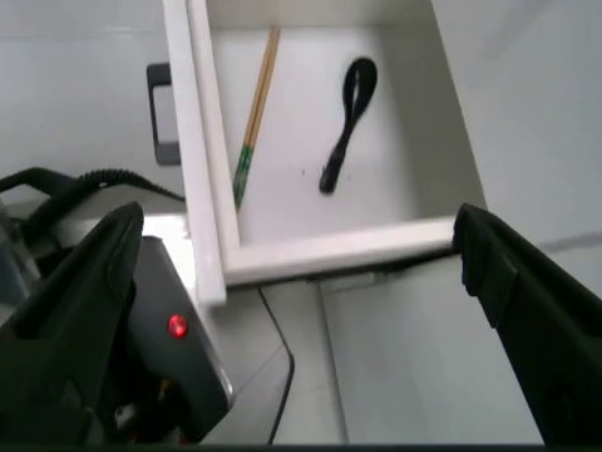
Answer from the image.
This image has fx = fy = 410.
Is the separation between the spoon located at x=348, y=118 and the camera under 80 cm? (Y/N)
Y
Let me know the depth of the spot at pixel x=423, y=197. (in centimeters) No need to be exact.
45 cm
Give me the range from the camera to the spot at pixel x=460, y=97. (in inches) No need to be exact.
12 in
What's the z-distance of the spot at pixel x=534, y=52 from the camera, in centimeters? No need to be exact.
25 cm
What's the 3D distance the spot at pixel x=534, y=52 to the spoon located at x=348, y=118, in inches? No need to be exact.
9 in
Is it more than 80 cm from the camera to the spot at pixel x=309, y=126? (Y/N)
N
